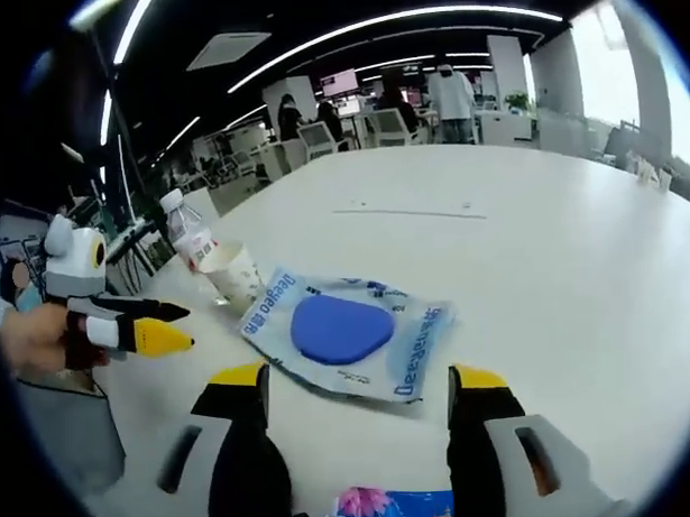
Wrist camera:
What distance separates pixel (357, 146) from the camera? approx. 325.4 centimetres
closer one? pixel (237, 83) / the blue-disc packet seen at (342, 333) the blue-disc packet seen at (342, 333)
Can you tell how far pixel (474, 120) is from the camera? approx. 205.2 centimetres
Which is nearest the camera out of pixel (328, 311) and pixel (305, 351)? pixel (305, 351)
